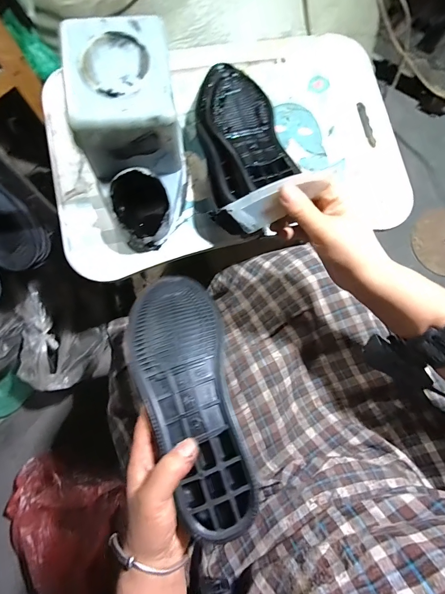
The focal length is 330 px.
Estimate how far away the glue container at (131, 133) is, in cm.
46.7
